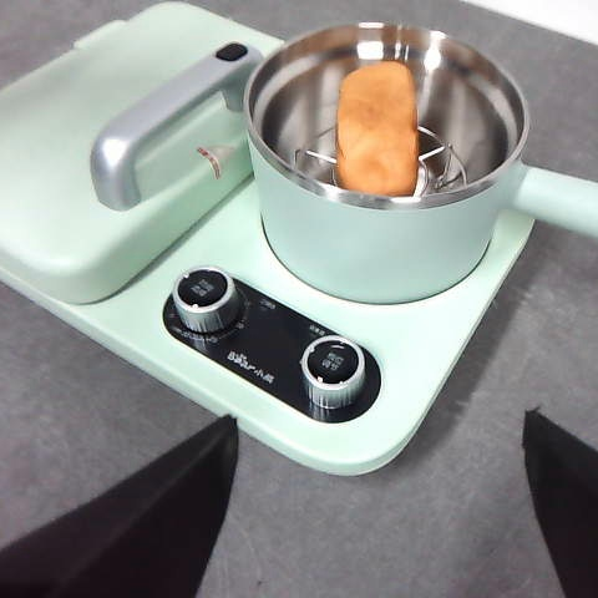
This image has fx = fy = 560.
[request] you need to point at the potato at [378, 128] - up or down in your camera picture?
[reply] Shift up, then it points at the potato at [378, 128].
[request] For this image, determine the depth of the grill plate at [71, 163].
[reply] 34.0 cm.
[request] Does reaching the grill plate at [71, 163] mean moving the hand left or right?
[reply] For the grill plate at [71, 163], it's left.
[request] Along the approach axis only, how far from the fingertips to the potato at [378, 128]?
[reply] Approximately 21.2 cm.
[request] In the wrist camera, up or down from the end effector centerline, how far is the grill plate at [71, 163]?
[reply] Approximately 2.4 cm up.
